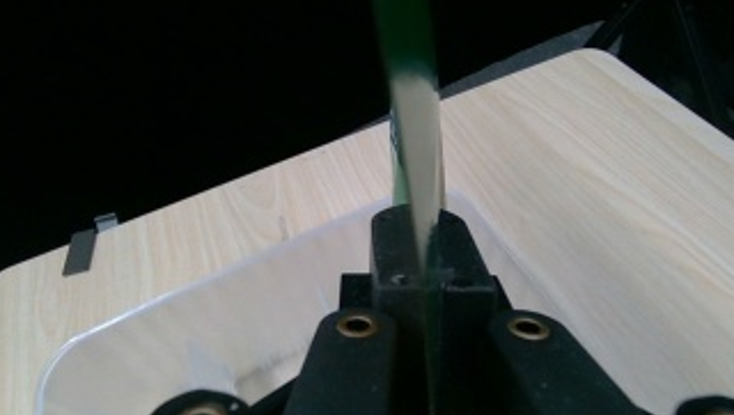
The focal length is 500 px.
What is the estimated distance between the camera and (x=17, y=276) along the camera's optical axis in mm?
413

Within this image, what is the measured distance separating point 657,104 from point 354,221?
0.309 metres

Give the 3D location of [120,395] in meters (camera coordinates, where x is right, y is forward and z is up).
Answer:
(-0.141, 0.280, -0.107)

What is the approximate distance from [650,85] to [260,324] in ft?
1.280

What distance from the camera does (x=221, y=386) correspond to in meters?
0.319

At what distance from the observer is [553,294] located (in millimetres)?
328

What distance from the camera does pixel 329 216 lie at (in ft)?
1.319

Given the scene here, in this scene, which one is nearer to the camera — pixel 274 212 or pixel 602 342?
pixel 602 342

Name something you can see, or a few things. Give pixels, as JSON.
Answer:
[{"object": "bag", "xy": [407, 81]}]

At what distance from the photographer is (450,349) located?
77mm

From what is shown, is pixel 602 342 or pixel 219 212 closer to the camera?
pixel 602 342

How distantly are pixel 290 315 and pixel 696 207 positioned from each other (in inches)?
11.54

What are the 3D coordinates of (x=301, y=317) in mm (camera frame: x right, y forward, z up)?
(-41, 313, -69)

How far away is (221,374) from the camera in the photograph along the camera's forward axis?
314 mm

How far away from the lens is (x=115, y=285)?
1.281 ft

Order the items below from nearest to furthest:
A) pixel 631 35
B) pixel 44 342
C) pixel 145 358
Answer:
pixel 145 358, pixel 44 342, pixel 631 35

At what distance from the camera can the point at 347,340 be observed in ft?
0.223
